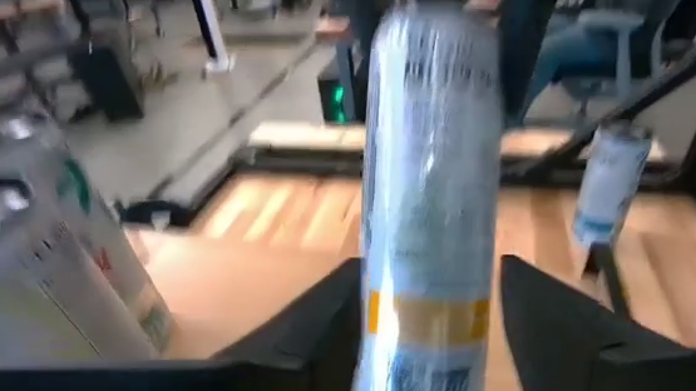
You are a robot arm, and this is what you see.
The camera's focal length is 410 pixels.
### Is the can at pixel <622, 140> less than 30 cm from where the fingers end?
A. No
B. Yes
A

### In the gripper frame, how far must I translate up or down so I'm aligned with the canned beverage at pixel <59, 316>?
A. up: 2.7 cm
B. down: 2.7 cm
B

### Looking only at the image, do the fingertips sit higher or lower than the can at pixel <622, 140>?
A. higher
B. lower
B

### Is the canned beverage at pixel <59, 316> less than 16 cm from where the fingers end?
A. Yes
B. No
A

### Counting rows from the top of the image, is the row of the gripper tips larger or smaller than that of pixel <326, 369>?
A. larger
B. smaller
B

